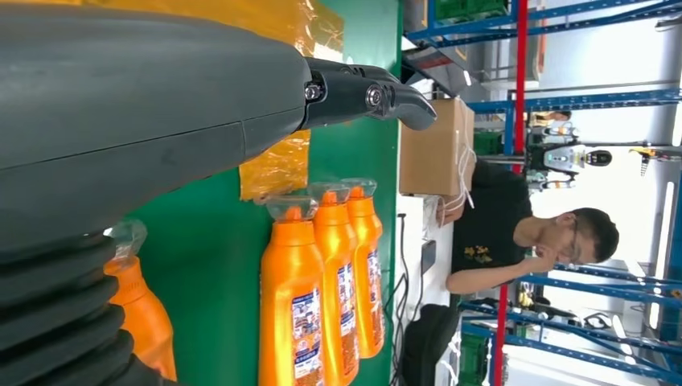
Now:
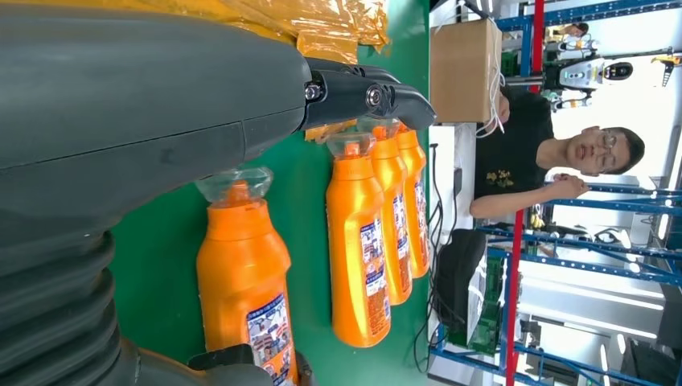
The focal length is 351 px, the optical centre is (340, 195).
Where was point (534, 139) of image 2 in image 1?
[512, 217]
